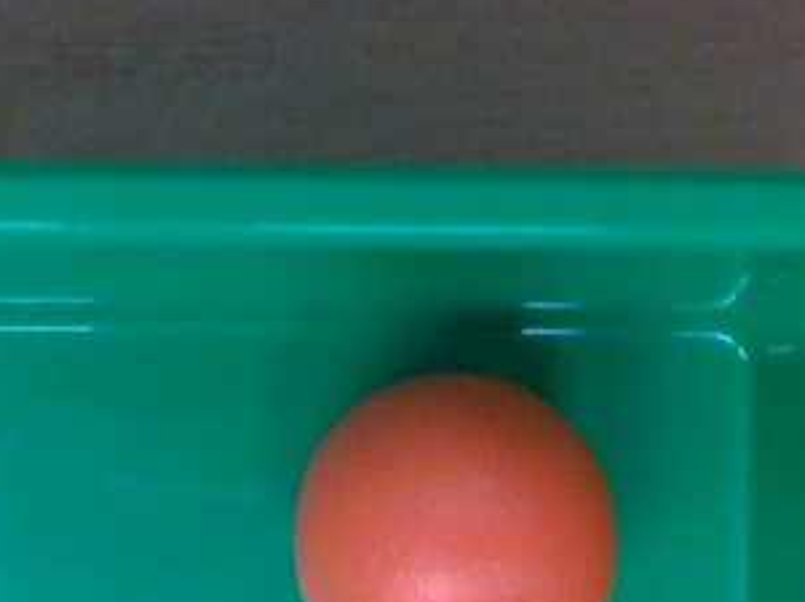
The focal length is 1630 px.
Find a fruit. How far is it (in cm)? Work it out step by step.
Position in the image: (455, 536)
Endpoints: (295, 541), (616, 541)
Apparent size = 616 - 295 = 321 px
Physical size ≈ 6.8 cm
Distance from the camera = focal length · physical size / apparent size = 1630 · 6.8 / 321 = 34.5 cm
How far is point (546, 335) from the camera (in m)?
0.396
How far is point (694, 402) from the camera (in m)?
0.400
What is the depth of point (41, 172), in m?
0.262
